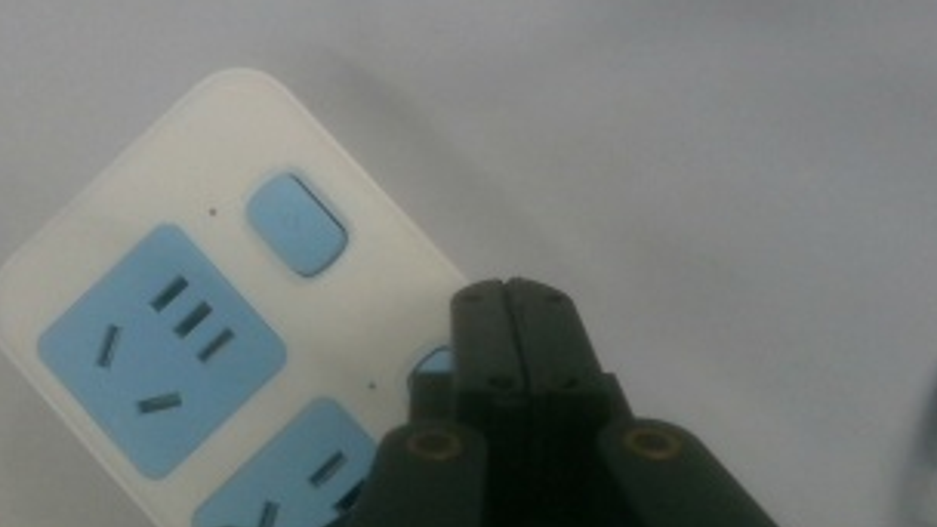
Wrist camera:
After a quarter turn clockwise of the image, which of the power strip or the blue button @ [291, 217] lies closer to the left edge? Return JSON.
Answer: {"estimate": "the power strip"}
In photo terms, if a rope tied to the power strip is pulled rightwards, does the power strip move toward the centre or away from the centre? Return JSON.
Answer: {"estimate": "toward the centre"}
